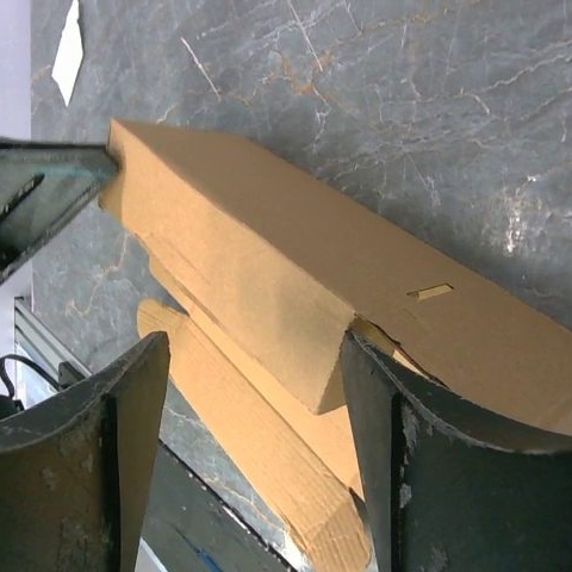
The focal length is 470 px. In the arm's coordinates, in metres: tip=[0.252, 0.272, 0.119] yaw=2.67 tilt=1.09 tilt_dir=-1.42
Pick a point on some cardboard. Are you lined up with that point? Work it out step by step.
Cardboard: pixel (284, 471)
Spot straight below the gripper: (297, 335)
Error right in the picture ≈ -0.097 m
Error up in the picture ≈ -0.113 m
Picture right, in the arm's axes = (cos(yaw), sin(yaw)) = (cos(2.67), sin(2.67)) = (-0.891, 0.454)
Picture up, in the arm's axes = (-sin(yaw), cos(yaw)) = (-0.454, -0.891)
Move = error right × picture right + error up × picture up = -0.097 × (-0.891, 0.454) + (-0.113) × (-0.454, -0.891) = (0.138, 0.057) m
Target = tip + move = (0.252, 0.272) + (0.138, 0.057) = (0.390, 0.329) m
Distance to move = √(0.138² + 0.057²) = 0.149 m
Lined up (within 0.02 m)? 0.149 ≥ 0.02, so no
